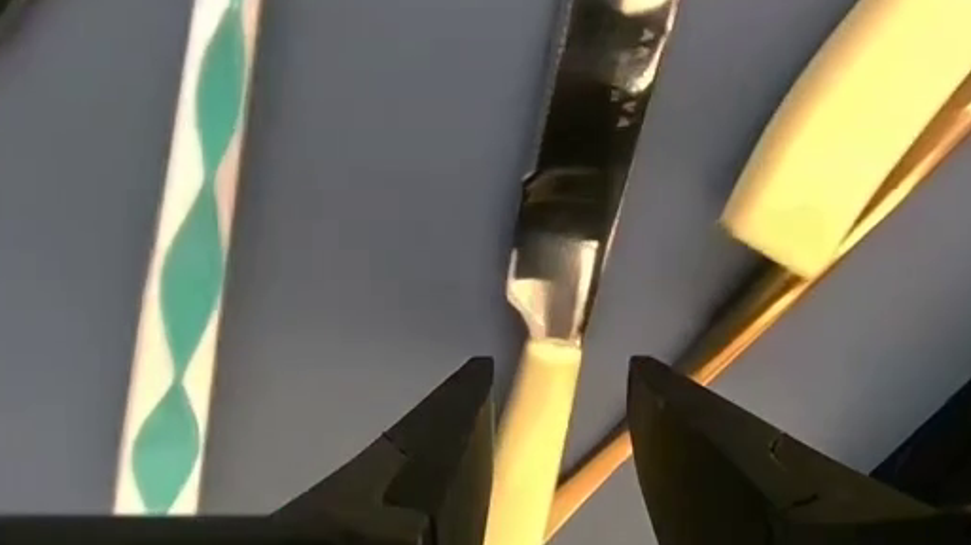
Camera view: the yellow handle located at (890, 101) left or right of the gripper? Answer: Right.
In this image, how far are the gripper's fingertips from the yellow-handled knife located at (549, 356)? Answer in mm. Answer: 8 millimetres.
